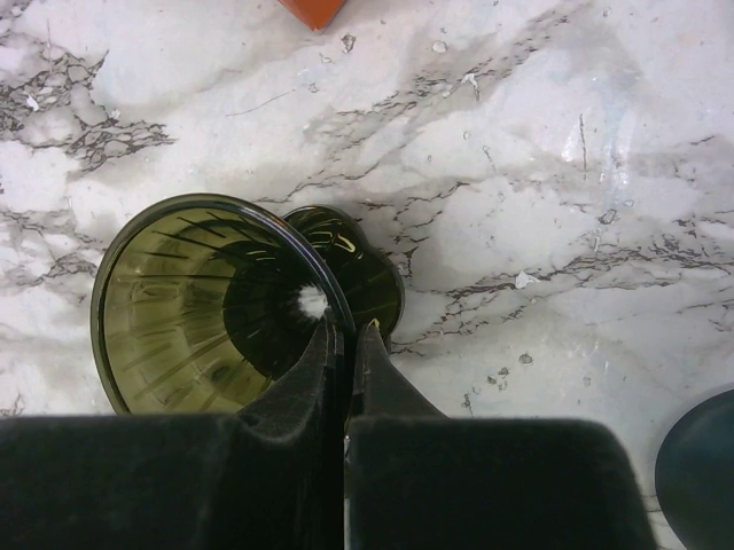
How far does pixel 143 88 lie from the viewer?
23.1cm

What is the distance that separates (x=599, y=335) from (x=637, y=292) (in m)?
0.024

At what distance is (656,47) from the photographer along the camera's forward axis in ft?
0.574

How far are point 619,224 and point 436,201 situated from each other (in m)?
0.079

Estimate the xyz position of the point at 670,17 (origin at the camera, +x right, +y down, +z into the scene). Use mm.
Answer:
(116, -101, 172)

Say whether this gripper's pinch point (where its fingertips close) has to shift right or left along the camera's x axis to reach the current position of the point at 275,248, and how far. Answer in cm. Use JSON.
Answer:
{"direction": "left", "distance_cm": 3.4}

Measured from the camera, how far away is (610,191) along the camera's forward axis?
188 millimetres

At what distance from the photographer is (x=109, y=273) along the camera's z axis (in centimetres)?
15.8

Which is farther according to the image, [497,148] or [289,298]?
[289,298]

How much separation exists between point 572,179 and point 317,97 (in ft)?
0.397

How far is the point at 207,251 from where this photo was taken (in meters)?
0.182

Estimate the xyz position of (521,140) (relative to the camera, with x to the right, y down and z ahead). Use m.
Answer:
(0.065, -0.059, 0.193)

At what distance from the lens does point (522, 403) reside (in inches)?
8.44

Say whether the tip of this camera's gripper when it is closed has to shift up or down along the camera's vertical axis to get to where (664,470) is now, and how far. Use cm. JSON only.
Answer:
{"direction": "down", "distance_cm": 6.5}

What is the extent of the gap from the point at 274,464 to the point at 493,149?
7.11 inches

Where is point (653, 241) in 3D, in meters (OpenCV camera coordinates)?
(0.119, -0.016, 0.188)

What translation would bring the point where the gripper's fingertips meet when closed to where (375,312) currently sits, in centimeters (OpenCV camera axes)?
(0.8, -0.5, 3.8)

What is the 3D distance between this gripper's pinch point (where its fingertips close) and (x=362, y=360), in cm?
4.2

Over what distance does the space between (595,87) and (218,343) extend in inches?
7.62

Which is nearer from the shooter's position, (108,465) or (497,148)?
(108,465)

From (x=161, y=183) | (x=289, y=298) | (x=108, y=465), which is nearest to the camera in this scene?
(x=108, y=465)

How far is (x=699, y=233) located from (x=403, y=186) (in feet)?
0.411

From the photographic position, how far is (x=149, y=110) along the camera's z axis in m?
0.233

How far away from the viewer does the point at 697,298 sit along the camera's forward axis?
18.8cm

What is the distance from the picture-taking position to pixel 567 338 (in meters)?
0.204

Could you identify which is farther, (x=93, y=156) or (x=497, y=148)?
(x=93, y=156)

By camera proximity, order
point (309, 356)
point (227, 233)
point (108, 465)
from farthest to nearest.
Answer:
1. point (227, 233)
2. point (309, 356)
3. point (108, 465)
